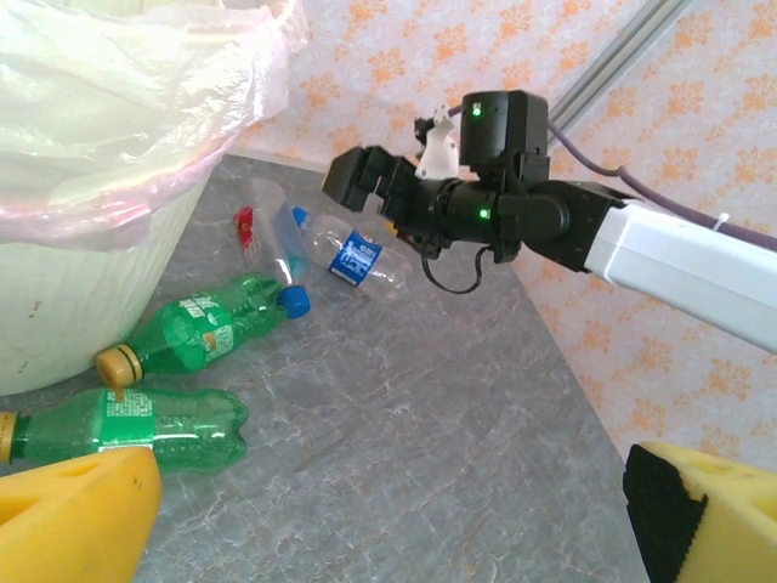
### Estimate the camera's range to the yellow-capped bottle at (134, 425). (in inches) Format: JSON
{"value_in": 12.2}

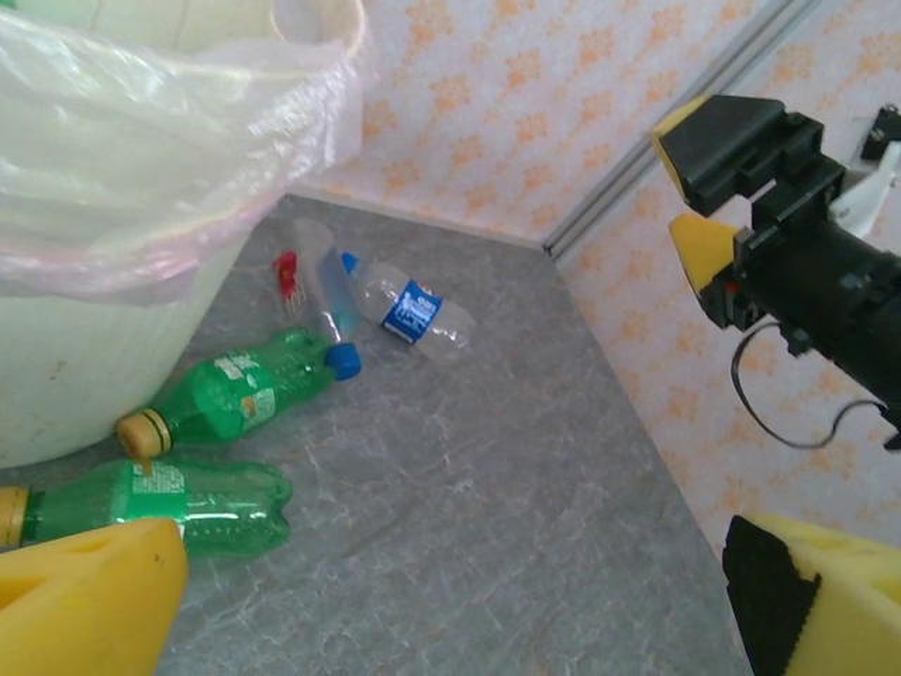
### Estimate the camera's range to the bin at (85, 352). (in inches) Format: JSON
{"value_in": 10.4}

